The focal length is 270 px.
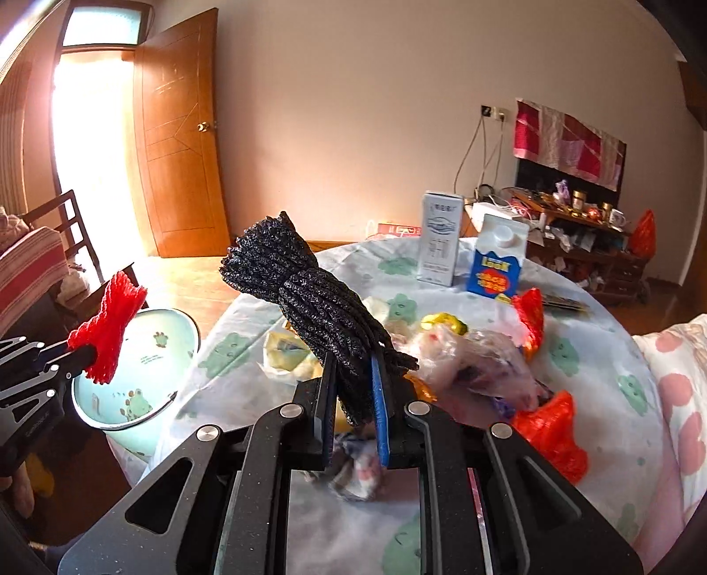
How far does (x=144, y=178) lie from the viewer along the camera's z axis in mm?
1590

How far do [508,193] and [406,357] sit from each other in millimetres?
1792

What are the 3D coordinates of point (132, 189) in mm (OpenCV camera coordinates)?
(-1841, -857, 1650)

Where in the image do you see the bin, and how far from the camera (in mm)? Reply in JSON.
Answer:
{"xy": [137, 398], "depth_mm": 348}

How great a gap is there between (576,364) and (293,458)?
0.335 m

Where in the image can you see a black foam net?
(309, 301)

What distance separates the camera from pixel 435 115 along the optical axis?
1.337 metres

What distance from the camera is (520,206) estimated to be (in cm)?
133.7

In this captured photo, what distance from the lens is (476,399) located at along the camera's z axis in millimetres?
220

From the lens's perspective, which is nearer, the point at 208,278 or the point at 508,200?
the point at 508,200

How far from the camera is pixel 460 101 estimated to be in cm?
125.5

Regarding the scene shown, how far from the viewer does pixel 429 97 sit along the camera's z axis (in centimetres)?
127.8

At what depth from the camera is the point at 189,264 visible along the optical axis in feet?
5.985

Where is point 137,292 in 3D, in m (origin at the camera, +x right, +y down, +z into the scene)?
(-0.204, 0.002, 0.204)

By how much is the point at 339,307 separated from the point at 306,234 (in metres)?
1.822

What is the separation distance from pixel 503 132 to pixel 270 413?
1.865 metres

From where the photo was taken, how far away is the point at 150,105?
1255 millimetres

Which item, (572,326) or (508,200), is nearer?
(572,326)

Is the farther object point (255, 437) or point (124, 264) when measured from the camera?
point (124, 264)
